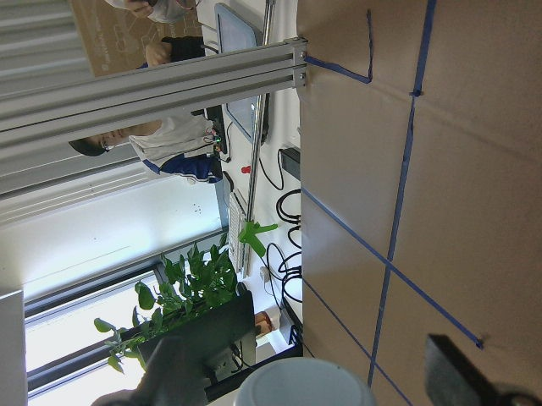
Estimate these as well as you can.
**Question:** Quick one: the spot at <192, 381> or the spot at <343, 192>, which is farther out from the camera?
**Answer:** spot at <192, 381>

**Question:** Camera-wise, the spot at <517, 117> or the spot at <377, 261>, which is closer?
**Answer:** spot at <517, 117>

**Question:** So how far away from us is the spot at <443, 373> in this picture (mm)?
**Answer:** 129

**Question:** How much distance lies between the spot at <377, 261> and the spot at <192, 381>, point to point (mm)?
**Answer:** 784

**Question:** Checking: how far is the spot at <188, 145> from my camera right now (mm)?
**Answer:** 1599

